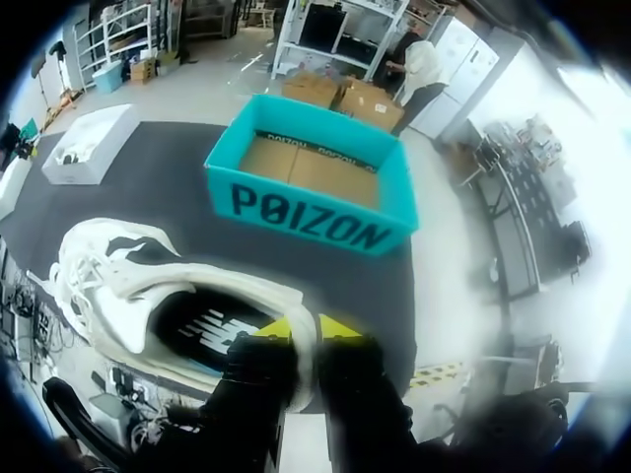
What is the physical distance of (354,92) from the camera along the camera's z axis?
153.1 cm

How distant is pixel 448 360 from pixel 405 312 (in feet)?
4.613

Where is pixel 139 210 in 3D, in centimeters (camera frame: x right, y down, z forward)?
(-41.4, -6.7, 38.2)

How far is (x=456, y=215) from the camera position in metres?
1.879

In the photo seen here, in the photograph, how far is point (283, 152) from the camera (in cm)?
54.2

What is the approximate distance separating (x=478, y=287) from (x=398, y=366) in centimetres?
193.4

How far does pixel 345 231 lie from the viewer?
1.336ft

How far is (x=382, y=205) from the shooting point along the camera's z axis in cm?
52.8

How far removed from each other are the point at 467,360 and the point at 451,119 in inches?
117.29

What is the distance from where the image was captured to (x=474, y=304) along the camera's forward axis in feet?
4.813

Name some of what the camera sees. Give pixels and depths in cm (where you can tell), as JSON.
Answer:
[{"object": "teal shoebox", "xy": [307, 211], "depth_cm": 36.9}, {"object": "white shoebox", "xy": [95, 142]}]

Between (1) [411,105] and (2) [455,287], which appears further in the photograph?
(1) [411,105]

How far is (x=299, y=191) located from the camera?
1.064ft

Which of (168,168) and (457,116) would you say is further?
(457,116)

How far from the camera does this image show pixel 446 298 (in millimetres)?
1407

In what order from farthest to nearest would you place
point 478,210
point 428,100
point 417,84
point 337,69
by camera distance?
point 478,210 → point 337,69 → point 428,100 → point 417,84

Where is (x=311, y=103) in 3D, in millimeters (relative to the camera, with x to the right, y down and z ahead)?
(18, -1131, 1500)

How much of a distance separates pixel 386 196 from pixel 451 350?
1.583 metres
